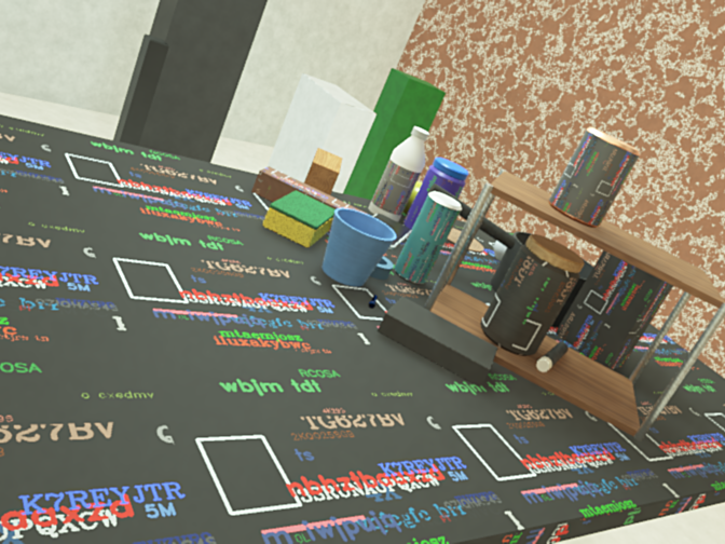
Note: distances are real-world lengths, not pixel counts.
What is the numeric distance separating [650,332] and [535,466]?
0.743m

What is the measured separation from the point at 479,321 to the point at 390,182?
1.235 feet

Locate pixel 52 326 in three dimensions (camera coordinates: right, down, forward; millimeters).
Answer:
(-257, 45, 586)

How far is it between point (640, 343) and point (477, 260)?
334 millimetres

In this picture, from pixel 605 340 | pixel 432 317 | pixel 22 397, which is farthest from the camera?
pixel 605 340

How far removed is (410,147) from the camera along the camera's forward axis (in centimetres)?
122.7

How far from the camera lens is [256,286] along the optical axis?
805mm

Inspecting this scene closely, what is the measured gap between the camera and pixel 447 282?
1.054 meters

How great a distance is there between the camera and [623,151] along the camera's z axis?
2.679 ft

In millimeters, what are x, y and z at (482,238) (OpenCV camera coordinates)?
(256, -72, 1444)

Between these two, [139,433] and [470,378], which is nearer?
[139,433]

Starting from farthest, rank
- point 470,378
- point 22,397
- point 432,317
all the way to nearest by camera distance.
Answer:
point 432,317
point 470,378
point 22,397

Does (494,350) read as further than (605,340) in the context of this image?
No

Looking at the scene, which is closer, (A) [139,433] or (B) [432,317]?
(A) [139,433]

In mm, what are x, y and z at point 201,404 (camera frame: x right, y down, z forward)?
(-132, 108, 571)

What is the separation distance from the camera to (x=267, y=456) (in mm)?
545

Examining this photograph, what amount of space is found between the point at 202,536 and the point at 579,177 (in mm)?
613

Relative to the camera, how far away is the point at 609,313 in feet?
3.363

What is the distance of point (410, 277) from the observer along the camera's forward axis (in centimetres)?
101.5

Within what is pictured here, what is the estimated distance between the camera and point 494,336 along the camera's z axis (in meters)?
0.912

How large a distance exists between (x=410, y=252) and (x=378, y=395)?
1.158 ft

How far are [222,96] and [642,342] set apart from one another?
206.1cm

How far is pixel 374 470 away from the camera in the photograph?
1.914 feet
